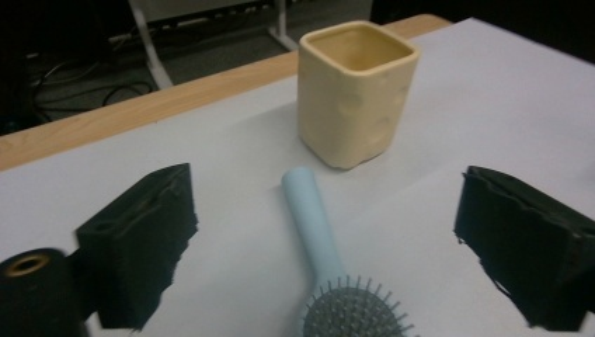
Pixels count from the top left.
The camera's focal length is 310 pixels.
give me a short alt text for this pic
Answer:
Hairbrush and yellow cup between gripper fingers
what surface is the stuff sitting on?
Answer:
It's on a white tabletop with a wood-coloured edge.
What is the depth value of the point at column 278, row 221? Roughly is fine. Use a full sentence.
Answer:
The distance from the camera to the point at column 278, row 221 is 27 cm.
What depth does the camera see the point at column 190, row 48 at? Roughly is fine. Use a full sentence.
Answer:
In this image, the depth of the point at column 190, row 48 is roughly 185 cm.
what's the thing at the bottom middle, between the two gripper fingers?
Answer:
a light blue hairbrush
The cup at column 355, row 91 is how far from the camera? Roughly is fine. Use a full sentence.
Answer:
The distance between the lens and the cup at column 355, row 91 is 24 cm.
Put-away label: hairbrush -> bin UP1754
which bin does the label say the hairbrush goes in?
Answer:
UP1754
Camera-to-point at column 265, row 40 range? Roughly is fine. Use a full sentence.
Answer:
Measured from the camera, the point at column 265, row 40 is 192 cm away.
